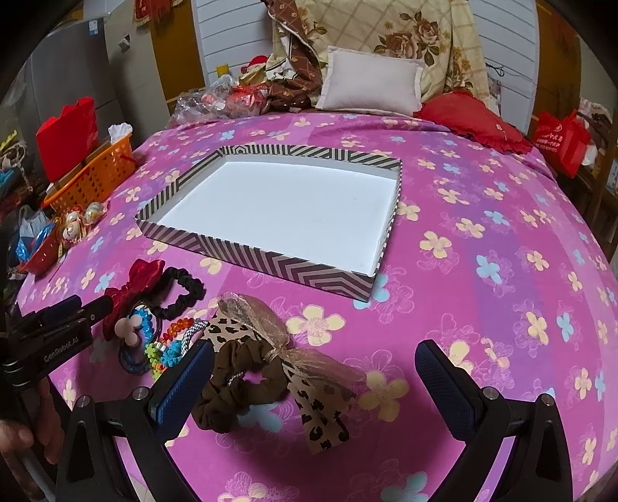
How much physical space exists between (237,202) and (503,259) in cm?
35.6

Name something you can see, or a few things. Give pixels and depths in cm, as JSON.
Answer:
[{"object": "brown scrunchie", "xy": [239, 386], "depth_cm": 14.3}, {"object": "white cushion", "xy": [370, 85], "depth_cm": 67.0}, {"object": "shallow striped box", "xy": [247, 255], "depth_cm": 21.1}, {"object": "pink flowered bedspread", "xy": [483, 216], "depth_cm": 26.8}, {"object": "red pillow", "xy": [471, 120], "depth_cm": 48.6}]

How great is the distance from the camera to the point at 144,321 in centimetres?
19.5

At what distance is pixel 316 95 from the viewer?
756 mm

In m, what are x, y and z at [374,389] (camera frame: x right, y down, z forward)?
(0.046, 0.083, 0.155)

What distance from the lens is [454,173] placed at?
347 mm

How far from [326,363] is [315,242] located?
14.2 cm

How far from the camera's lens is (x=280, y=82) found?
72.8 cm

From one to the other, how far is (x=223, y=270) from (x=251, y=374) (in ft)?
0.382

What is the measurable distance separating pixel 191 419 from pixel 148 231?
24.9cm

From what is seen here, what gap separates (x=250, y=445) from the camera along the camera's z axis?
133mm

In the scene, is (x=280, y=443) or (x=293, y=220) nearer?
(x=280, y=443)

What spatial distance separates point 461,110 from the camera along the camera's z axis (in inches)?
20.23

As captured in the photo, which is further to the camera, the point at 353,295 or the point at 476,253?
the point at 476,253

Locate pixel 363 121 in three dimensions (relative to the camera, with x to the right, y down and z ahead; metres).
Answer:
(0.122, -0.356, 0.460)

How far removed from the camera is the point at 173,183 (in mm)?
314

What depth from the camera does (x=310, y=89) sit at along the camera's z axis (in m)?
0.722

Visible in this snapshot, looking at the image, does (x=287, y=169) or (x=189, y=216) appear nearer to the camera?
(x=189, y=216)
